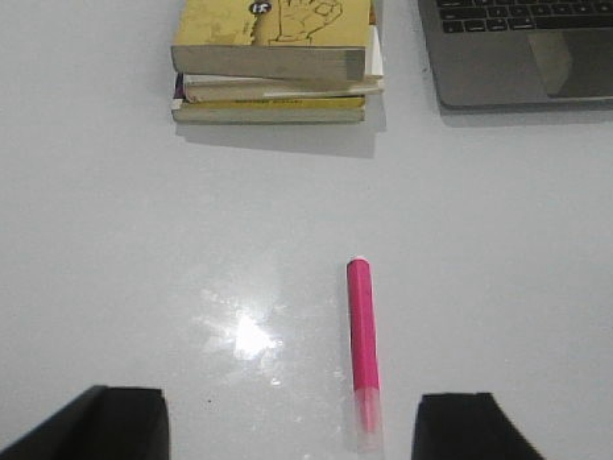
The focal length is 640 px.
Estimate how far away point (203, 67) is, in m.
0.494
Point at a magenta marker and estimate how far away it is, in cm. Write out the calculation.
Location: (363, 323)
Opposite edges: (357, 257), (371, 450)
Size in pixels = sqrt((371 - 357)^2 + (450 - 257)^2) = 194 px
Physical size ≈ 12.4 cm
Depth = focal length * physical size / size in pixels = 640 * 12.4 / 194 = 40.9 cm
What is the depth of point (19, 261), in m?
0.450
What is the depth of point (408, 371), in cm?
39.9
